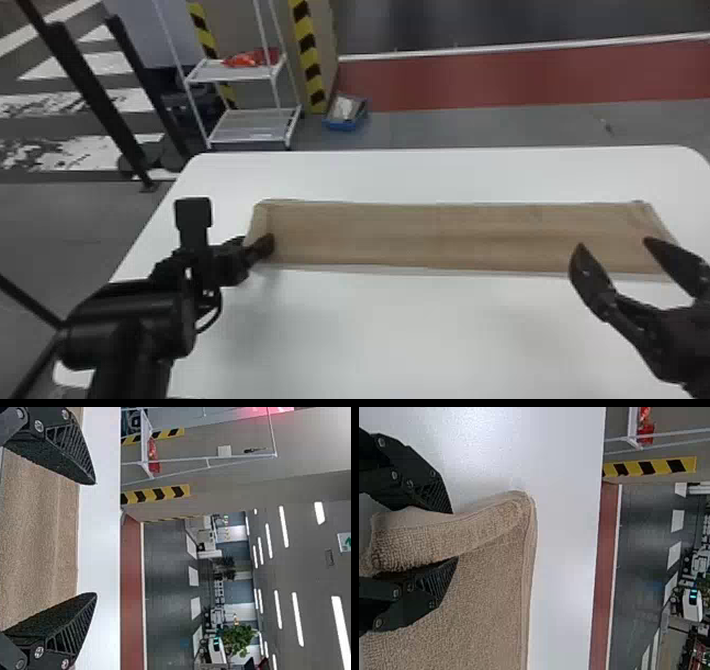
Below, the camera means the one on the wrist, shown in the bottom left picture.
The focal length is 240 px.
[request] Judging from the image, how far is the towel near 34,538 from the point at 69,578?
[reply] around 8.9 centimeters
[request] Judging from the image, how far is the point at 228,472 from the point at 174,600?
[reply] around 332.5 centimeters
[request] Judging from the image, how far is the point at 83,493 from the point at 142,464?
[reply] around 159.1 centimeters
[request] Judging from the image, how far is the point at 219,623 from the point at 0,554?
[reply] around 975.7 centimeters
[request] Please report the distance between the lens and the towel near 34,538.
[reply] around 34.8 centimeters
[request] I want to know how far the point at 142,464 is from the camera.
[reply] around 201.2 centimeters
